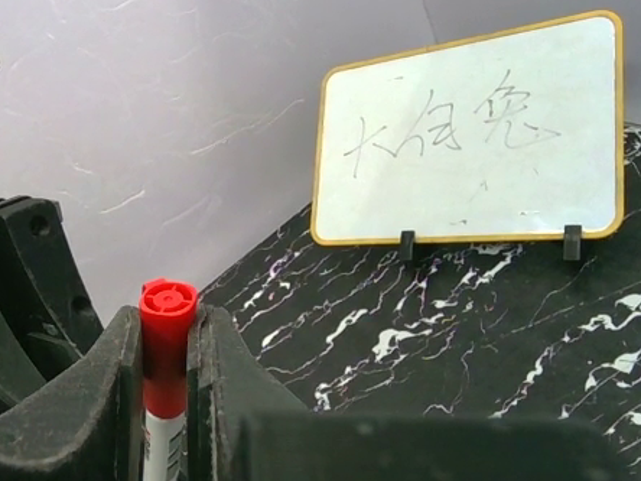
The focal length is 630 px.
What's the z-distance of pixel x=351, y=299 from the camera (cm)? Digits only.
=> 66.3
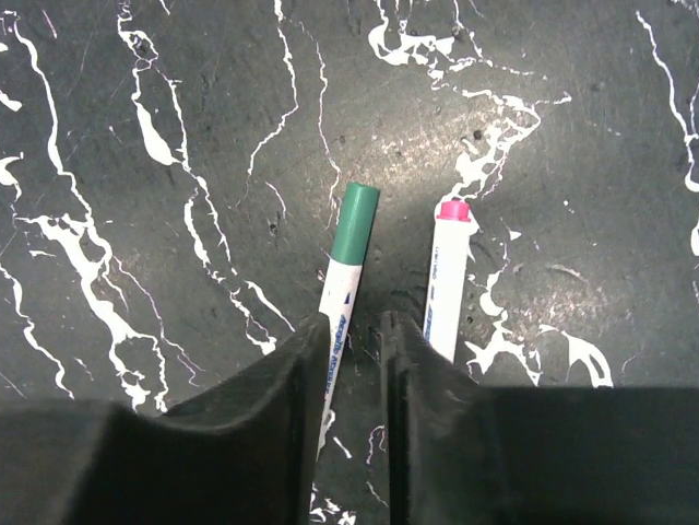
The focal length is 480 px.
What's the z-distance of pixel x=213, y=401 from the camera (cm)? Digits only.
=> 8.0
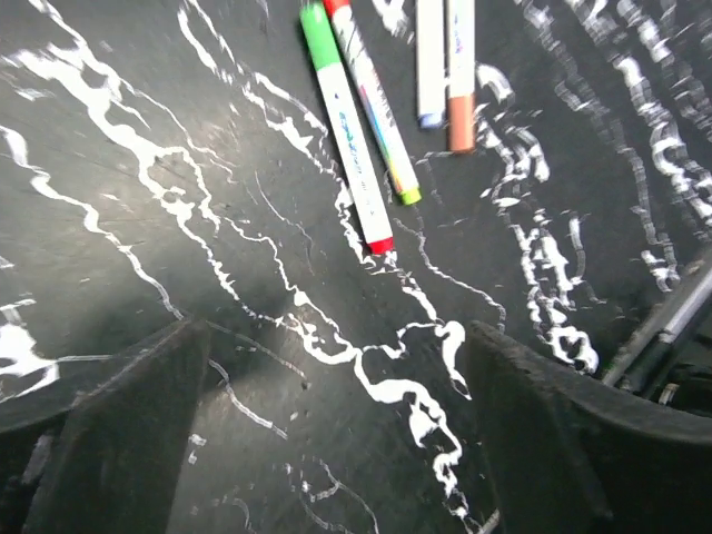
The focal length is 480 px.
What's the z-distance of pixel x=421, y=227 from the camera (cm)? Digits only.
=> 26.1
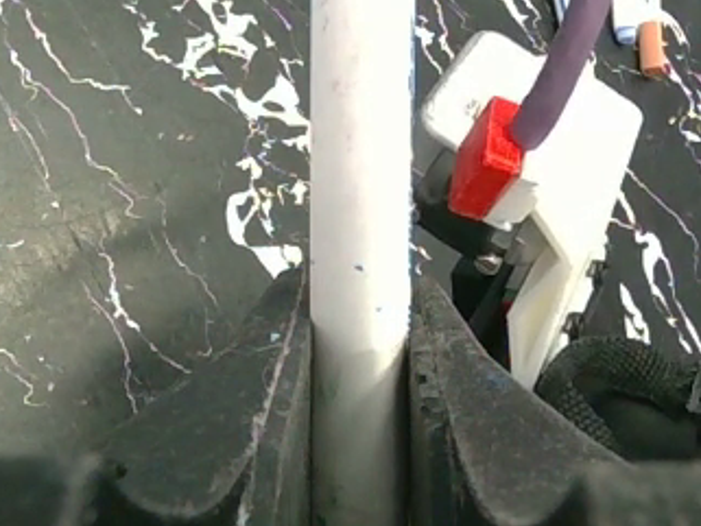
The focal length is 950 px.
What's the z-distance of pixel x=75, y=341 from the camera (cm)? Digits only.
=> 30.4
